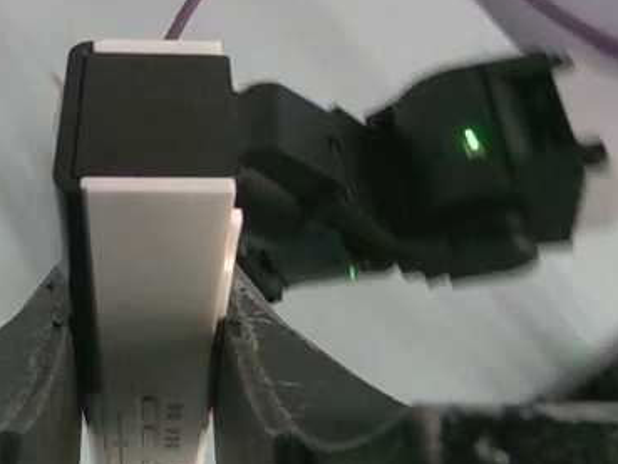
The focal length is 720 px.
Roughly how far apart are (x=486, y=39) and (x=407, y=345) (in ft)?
1.425

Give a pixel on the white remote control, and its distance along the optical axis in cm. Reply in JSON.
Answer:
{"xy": [154, 299], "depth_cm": 10.0}

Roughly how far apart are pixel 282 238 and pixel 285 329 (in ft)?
0.742

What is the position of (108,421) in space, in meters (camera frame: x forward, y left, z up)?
(0.125, 0.035, -0.033)

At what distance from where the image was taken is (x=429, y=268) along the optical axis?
1.062 feet

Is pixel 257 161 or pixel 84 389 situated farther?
pixel 257 161

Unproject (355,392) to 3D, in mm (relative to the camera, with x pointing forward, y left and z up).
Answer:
(83, -5, -18)

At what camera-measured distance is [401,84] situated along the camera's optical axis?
0.762 m

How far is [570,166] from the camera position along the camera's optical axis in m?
0.293

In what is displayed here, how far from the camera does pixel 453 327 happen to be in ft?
2.086

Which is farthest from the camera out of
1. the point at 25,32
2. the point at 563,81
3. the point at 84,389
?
the point at 25,32

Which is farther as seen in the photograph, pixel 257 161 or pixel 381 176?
pixel 381 176

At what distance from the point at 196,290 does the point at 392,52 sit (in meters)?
0.718

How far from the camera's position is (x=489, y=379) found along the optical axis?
0.628 metres

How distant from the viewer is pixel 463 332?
639 millimetres

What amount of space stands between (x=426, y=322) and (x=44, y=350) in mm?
552

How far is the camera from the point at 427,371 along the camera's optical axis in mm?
600

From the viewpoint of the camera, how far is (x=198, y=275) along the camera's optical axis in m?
0.097
